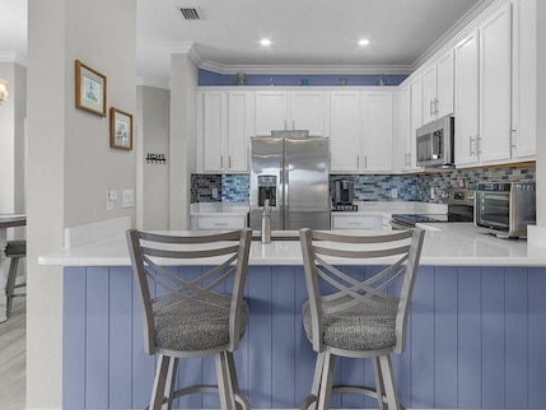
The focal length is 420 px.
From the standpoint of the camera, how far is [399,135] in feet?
16.3

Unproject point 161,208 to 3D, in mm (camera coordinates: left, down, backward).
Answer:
(1662, 46, -6567)

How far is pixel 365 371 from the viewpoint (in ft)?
7.01

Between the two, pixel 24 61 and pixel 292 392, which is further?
pixel 24 61

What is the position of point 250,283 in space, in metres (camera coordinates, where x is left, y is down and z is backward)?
(0.11, 0.40, -2.18)

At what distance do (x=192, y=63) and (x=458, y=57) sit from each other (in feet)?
10.1

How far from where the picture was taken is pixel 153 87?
651 centimetres

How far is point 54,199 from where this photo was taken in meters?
2.28

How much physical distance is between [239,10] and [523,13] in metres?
2.36

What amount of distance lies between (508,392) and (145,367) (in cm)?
186

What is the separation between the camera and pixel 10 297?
4240 mm

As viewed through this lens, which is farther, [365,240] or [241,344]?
[241,344]

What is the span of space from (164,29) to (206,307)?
3.39 metres

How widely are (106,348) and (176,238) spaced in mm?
984

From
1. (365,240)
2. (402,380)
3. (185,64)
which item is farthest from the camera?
(185,64)

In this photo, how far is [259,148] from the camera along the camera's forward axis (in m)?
4.72

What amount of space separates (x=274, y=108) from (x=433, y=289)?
3.56 meters

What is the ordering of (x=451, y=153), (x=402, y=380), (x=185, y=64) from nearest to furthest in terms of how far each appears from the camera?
(x=402, y=380), (x=451, y=153), (x=185, y=64)

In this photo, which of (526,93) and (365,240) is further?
(526,93)

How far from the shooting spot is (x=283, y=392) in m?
2.18

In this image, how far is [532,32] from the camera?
222cm

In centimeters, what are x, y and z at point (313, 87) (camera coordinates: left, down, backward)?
(-51, -144, -513)

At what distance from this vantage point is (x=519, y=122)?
92.7 inches
